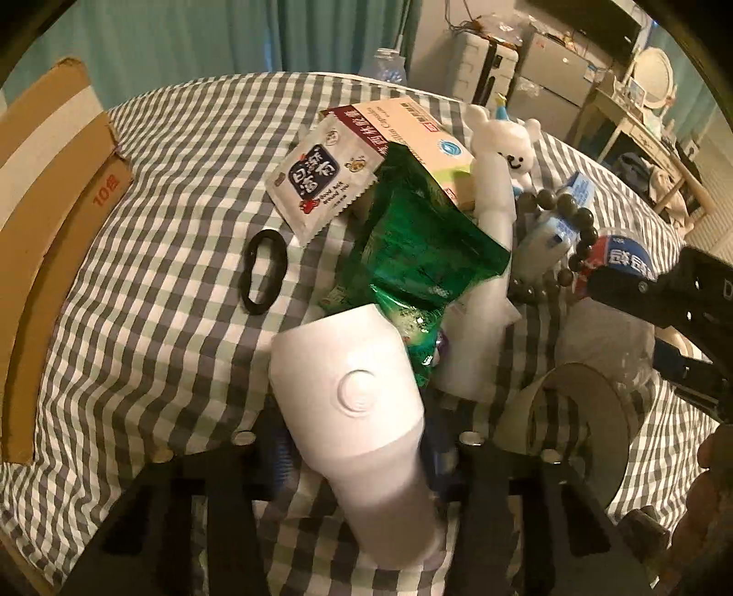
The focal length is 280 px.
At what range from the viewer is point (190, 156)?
0.179 m

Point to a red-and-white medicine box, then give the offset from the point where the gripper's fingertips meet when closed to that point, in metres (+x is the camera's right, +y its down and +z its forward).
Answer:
[412, 123], offset (0.036, -0.157, 0.019)

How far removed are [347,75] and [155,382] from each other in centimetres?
33.0

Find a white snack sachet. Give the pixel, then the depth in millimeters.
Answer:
[320, 179], 143 millimeters

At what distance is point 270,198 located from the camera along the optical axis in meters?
0.162

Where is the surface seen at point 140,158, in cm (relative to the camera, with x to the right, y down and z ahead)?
(-20.9, -15.0, 18.1)

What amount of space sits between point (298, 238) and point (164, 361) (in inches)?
3.90

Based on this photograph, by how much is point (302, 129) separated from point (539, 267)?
202mm

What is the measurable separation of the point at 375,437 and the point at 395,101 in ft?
0.667

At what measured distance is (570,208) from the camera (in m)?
0.106

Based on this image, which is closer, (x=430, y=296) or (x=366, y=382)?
(x=366, y=382)

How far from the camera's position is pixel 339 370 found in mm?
76

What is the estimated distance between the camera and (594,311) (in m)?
0.110

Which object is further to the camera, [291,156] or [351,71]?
[351,71]

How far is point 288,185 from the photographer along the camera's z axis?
153 millimetres

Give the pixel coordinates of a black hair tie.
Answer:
(263, 272)

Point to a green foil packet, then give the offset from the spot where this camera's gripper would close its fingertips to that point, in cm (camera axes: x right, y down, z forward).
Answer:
[422,247], offset (2.4, -5.9, -3.2)

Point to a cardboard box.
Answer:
(41,220)

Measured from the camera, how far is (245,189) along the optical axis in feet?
0.539

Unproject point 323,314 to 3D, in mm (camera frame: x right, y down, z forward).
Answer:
(-16, 0, 135)

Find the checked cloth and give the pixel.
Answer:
[151, 330]

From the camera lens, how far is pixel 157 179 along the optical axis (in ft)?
0.558

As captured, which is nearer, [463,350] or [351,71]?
[463,350]
